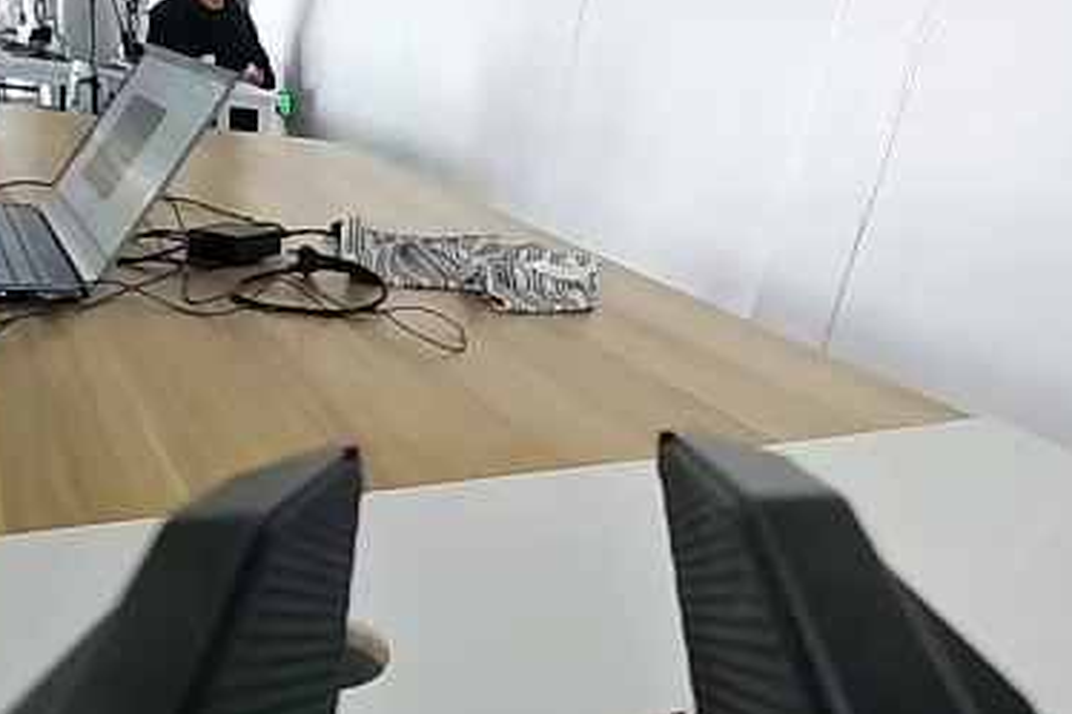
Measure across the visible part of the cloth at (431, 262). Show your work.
Physical size ≈ 32.7 cm
Edge pixels: (340, 246), (597, 291)
Size in pixels = √((597 − 340)² + (291 − 246)²) = 261 px
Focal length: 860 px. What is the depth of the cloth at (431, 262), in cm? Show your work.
Depth = focal length × physical size ÷ size in pixels = 860 × 32.7 ÷ 261 = 107.7 cm
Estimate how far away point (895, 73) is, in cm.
139.2
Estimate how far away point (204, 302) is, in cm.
80.7
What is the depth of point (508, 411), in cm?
69.0
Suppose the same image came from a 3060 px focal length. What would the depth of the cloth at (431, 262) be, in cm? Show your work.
Depth = focal length × physical size ÷ size in pixels = 3060 × 32.7 ÷ 261 = 383.4 cm
